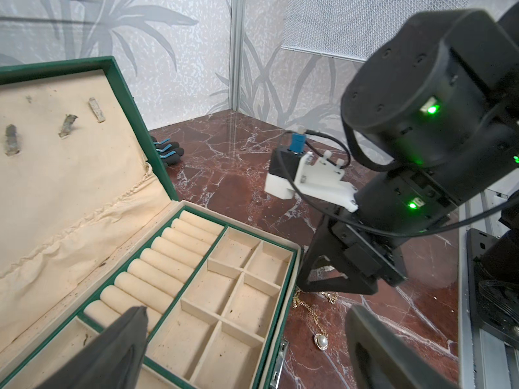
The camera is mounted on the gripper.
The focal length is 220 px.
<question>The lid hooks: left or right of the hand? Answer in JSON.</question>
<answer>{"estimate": "left"}</answer>
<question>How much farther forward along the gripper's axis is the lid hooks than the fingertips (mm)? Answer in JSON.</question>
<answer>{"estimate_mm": 127}</answer>
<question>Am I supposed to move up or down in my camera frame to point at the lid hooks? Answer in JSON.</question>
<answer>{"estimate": "up"}</answer>
